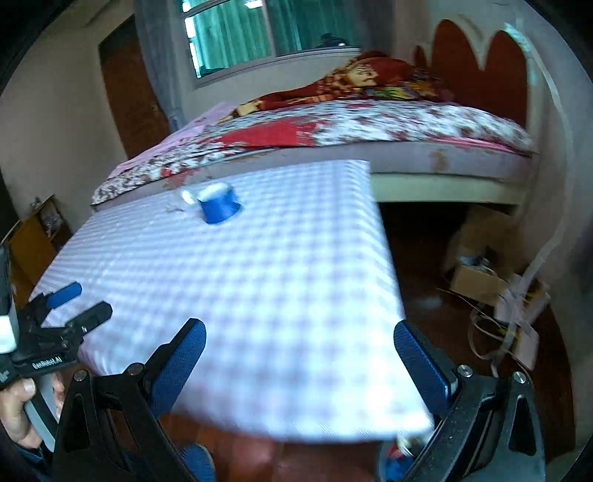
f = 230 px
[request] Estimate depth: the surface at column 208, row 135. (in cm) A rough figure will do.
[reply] 78 centimeters
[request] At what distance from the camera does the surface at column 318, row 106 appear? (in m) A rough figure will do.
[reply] 0.88 meters
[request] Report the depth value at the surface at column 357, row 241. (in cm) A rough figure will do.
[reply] 28 centimeters
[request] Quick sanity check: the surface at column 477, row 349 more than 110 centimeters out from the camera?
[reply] no
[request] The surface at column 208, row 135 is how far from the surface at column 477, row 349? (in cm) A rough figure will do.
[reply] 122 centimeters
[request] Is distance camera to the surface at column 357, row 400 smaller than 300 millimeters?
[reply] yes
